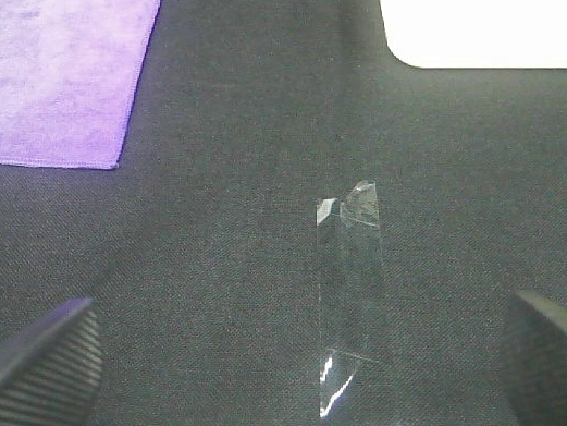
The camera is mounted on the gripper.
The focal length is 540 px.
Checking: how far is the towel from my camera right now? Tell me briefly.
47.2 cm.
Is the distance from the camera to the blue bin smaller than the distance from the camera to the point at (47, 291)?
I can't spot any blue bin.
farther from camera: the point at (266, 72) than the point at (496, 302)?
yes
